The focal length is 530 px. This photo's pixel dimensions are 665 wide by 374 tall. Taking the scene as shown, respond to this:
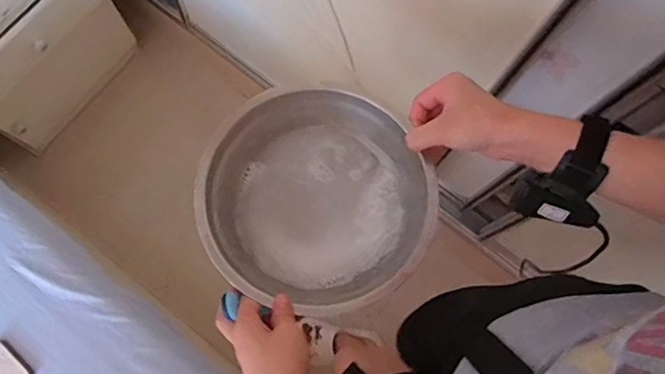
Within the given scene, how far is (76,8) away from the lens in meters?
1.40

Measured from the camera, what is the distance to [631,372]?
0.27 m

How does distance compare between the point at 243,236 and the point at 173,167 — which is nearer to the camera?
the point at 243,236

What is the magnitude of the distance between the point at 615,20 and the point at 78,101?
1.38m

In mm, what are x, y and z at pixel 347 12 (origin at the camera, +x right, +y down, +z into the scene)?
(21, -257, 782)

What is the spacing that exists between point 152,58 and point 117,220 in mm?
496

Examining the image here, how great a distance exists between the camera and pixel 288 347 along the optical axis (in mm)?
423

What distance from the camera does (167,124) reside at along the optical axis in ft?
5.26

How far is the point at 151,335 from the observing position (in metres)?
0.77

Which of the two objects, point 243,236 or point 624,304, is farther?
point 243,236

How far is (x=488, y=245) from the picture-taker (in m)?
1.20

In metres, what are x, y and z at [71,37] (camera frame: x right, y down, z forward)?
(-0.723, -0.412, 1.424)

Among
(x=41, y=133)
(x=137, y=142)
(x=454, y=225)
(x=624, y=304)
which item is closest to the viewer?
(x=624, y=304)

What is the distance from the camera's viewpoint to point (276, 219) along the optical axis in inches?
21.73

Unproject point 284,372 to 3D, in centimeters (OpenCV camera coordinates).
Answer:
(-3.8, 14.5, 40.7)

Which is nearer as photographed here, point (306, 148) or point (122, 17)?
point (306, 148)

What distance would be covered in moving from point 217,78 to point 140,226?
0.51 meters

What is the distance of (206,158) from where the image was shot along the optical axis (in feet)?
1.69

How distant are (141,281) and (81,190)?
32.4 cm

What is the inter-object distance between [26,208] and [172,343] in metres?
0.35

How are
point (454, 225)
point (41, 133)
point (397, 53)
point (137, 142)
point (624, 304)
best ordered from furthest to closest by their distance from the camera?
1. point (137, 142)
2. point (41, 133)
3. point (454, 225)
4. point (397, 53)
5. point (624, 304)

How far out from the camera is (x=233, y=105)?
1.63 metres

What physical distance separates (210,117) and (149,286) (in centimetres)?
55.4
